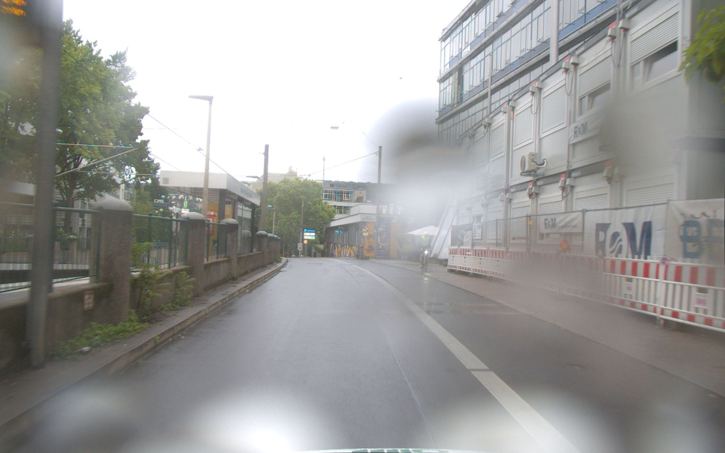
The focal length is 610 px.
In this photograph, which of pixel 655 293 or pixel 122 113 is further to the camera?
pixel 122 113

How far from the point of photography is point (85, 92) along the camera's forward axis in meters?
41.9

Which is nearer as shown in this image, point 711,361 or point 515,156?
point 711,361

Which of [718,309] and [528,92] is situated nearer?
[718,309]

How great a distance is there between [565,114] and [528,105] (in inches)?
118

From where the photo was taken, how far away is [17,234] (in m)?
5.20

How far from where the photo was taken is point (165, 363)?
270 inches

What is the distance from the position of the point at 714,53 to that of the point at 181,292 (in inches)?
350

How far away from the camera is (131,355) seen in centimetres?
659

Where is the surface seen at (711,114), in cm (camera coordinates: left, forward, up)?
(-571, 1015, 173)

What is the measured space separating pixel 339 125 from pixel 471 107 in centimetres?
1043

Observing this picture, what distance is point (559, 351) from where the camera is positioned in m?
7.76

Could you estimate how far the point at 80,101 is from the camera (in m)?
44.9

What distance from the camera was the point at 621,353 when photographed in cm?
766

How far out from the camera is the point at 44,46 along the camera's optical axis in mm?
5838

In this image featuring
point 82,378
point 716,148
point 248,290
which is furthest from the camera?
point 248,290

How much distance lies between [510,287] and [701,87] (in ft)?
26.2

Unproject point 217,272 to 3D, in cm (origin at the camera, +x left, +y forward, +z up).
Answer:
(360, 1451, -113)

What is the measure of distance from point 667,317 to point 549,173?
704cm

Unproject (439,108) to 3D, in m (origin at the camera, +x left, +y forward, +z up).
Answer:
(-6.24, 53.45, 9.59)

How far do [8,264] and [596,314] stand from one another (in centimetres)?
929

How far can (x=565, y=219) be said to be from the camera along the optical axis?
48.7ft

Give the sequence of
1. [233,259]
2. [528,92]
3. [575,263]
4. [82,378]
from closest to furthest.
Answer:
[82,378] < [575,263] < [233,259] < [528,92]
